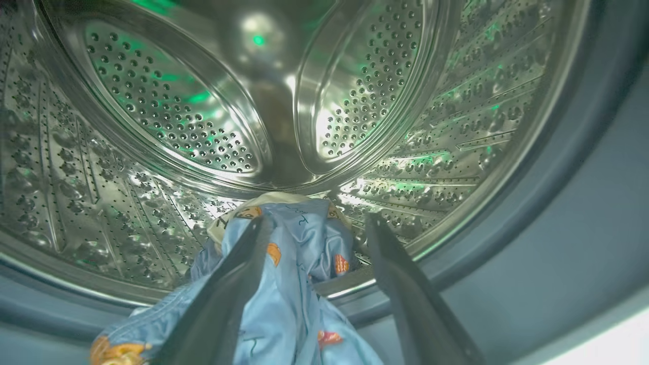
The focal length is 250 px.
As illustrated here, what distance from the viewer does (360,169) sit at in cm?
41.8

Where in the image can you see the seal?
[583,177]

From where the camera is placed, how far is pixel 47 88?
0.26 metres

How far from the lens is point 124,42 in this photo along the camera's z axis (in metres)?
0.30

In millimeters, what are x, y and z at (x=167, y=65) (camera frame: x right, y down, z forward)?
(-213, -178, 331)

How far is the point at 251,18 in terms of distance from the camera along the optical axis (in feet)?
0.99

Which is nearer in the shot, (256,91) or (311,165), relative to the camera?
(256,91)

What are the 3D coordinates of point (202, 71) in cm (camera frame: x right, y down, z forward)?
(-16.9, -17.3, 34.0)

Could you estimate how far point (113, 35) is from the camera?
0.29 m

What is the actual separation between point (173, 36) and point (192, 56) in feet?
0.10

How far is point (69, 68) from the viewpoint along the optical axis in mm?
280

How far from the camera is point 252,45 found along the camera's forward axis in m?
0.32

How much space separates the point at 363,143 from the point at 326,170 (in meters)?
0.08

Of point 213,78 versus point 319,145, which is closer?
point 213,78

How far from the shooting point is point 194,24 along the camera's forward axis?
0.992 ft

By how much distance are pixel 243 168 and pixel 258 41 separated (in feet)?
0.59

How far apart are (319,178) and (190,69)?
25.2cm

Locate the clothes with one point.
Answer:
(296,284)
